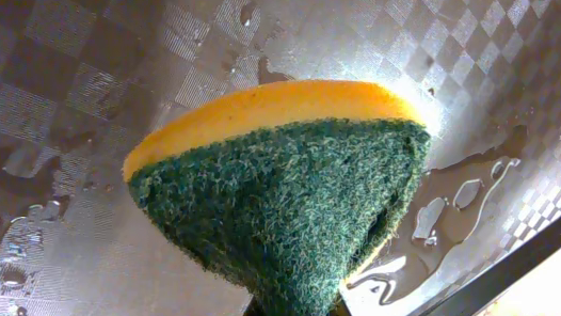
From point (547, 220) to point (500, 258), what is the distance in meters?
0.057

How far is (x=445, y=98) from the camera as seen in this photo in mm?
158

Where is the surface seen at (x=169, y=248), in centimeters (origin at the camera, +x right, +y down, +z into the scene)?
(-4.0, 3.3, 12.7)

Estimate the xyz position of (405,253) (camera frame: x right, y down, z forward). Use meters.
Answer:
(0.073, 0.055, 0.195)

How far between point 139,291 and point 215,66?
8.6 centimetres

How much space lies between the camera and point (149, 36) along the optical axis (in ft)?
0.320

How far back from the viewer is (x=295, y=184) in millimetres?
64

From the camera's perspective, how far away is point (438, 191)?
18.6 centimetres

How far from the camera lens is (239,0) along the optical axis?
104 millimetres

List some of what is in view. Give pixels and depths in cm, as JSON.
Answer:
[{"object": "tray", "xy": [66, 78], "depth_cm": 9.3}]

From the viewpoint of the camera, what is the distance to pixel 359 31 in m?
0.125

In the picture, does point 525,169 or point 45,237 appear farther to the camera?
point 525,169

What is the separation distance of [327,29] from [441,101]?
7.3 cm

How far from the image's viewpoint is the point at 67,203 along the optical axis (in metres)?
0.106

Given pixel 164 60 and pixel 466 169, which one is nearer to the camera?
pixel 164 60

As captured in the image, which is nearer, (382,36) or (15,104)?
(15,104)

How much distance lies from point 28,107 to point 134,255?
5.7cm

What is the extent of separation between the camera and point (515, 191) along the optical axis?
0.740 ft
